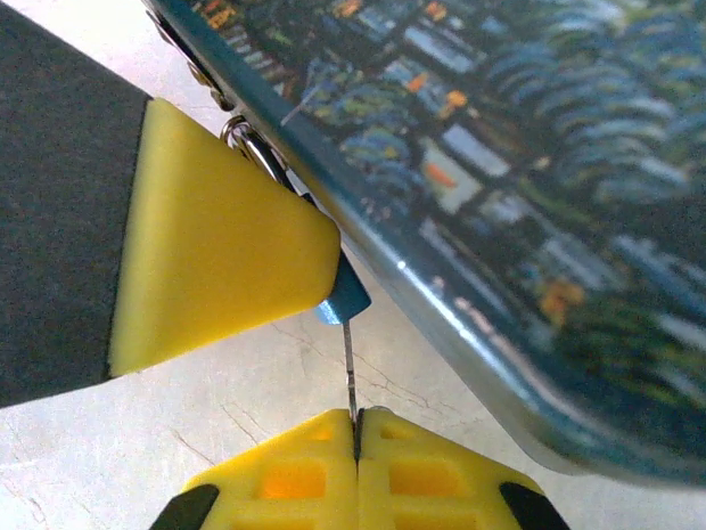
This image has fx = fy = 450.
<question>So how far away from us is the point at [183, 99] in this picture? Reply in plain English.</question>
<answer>The camera sees the point at [183, 99] at a depth of 217 millimetres.</answer>
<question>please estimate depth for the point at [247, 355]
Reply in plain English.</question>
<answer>In camera coordinates, the point at [247, 355] has a depth of 153 millimetres.</answer>
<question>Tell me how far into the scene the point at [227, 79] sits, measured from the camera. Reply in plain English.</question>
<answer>The distance from the camera to the point at [227, 79] is 81 millimetres.</answer>
